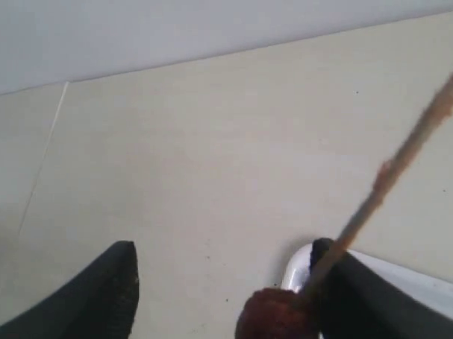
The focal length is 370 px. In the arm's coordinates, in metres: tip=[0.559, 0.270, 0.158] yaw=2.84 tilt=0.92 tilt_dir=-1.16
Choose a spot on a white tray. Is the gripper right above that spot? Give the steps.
White tray: at (436, 293)
Spot straight below the gripper: (389, 273)
Offset right in the image ≈ 0.026 m
Offset up in the image ≈ -0.012 m
Image right, in the arm's axes = (cos(yaw), sin(yaw)) = (cos(2.84), sin(2.84)) = (-0.955, 0.297)
Image up, in the arm's axes = (-sin(yaw), cos(yaw)) = (-0.297, -0.955)
Move = offset right × image right + offset up × image up = 0.026 × (-0.955, 0.297) + (-0.012) × (-0.297, -0.955) = (-0.021, 0.019) m
New position = tip + move = (0.559, 0.270) + (-0.021, 0.019) = (0.538, 0.289) m
Distance to move = √((-0.021)² + 0.019²) = 0.028 m
Lined up (within 0.02 m)? 0.028 ≥ 0.02, so no
